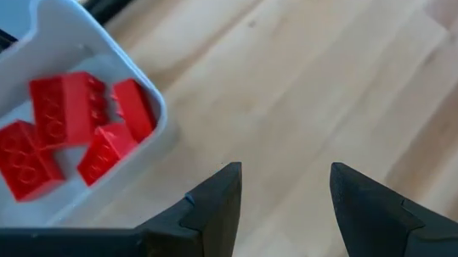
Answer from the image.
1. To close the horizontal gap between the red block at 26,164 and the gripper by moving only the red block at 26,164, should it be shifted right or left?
right
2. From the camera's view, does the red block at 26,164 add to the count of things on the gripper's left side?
yes
